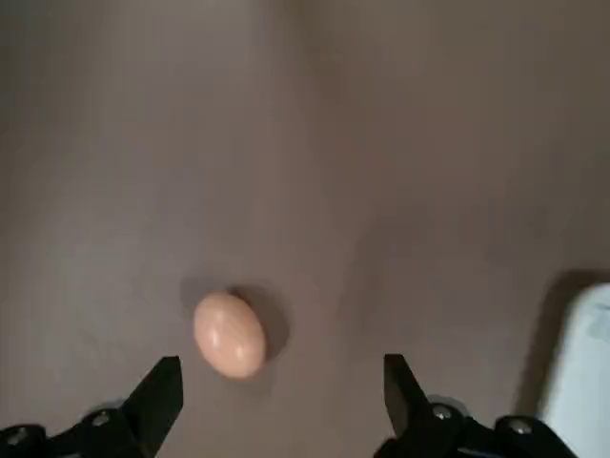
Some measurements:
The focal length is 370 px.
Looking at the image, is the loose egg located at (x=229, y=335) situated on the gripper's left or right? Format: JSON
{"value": "left"}
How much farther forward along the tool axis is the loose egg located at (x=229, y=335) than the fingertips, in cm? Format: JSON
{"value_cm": 7.8}
